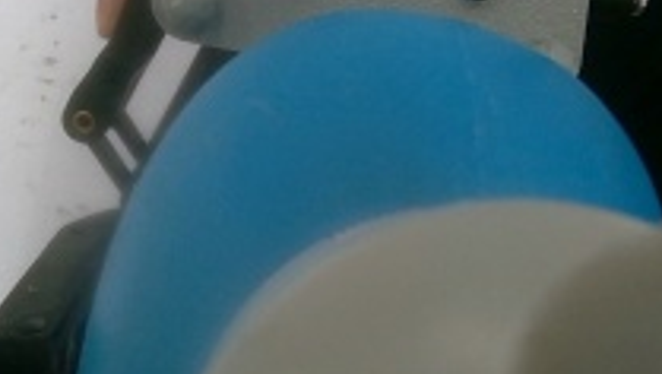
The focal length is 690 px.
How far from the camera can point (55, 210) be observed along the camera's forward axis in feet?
1.105

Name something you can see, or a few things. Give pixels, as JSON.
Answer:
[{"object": "blue shoulder", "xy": [346, 198]}]

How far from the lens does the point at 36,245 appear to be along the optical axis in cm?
33.5

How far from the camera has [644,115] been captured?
0.434 metres

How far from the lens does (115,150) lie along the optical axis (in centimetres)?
16.0

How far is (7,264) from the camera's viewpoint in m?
0.333

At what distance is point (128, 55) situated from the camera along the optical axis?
141 millimetres
